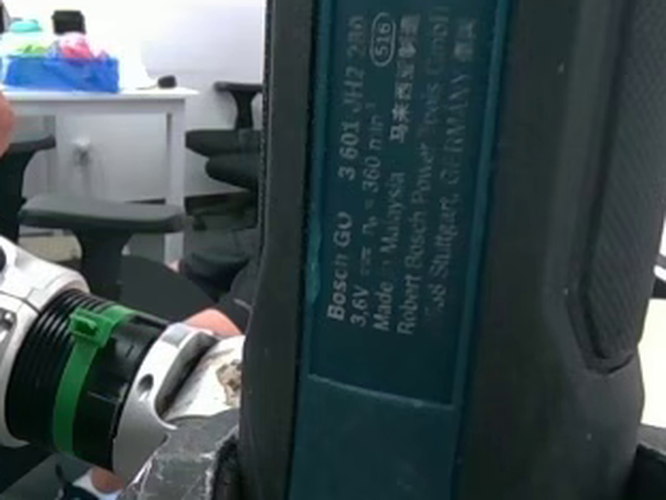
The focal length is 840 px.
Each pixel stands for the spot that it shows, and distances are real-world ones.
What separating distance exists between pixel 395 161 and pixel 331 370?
0.057 feet

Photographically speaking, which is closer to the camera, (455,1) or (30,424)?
(455,1)

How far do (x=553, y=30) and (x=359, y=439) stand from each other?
34 millimetres

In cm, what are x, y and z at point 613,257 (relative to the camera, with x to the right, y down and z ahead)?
(2.2, 0.1, 6.4)

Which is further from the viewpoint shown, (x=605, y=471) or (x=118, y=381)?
(x=118, y=381)

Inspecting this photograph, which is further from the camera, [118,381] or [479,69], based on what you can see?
[118,381]

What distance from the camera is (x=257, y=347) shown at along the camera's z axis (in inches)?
2.83

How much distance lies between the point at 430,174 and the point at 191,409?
0.216 m

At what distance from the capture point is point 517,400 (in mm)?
65

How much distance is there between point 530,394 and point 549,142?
0.76 inches

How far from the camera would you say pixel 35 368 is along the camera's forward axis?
27.9cm

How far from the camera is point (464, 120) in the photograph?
0.062 m

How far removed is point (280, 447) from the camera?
7.2cm

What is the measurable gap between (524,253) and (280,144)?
0.021 metres

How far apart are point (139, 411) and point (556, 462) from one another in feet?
0.716

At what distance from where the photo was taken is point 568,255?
63 mm

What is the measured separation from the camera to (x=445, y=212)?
63 millimetres

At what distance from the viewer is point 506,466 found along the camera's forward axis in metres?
0.066

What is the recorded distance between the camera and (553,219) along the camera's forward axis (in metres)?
0.062

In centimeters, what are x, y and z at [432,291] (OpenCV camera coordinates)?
(0.8, 0.3, 6.4)

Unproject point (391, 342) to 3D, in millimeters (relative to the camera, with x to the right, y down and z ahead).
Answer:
(5, 7, 65)
